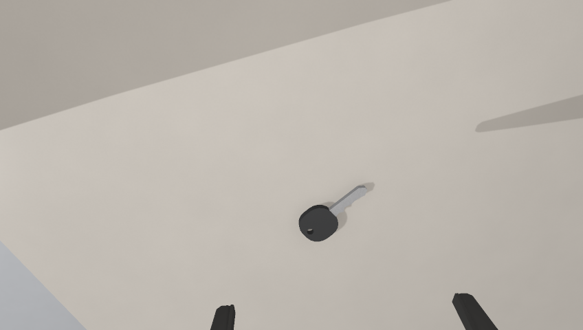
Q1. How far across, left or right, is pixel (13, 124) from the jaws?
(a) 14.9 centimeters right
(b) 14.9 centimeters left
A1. (b)

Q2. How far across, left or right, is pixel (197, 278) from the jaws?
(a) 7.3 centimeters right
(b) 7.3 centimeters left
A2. (b)

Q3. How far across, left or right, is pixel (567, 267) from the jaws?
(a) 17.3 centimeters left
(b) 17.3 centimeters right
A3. (b)

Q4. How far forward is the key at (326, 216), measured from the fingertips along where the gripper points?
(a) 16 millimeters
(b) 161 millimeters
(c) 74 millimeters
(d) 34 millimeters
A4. (c)

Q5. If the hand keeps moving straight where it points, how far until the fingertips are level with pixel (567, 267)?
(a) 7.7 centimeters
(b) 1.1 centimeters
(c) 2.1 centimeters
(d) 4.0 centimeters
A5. (a)

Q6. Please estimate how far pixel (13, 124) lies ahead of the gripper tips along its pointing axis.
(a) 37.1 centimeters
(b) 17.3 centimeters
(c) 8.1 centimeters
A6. (c)

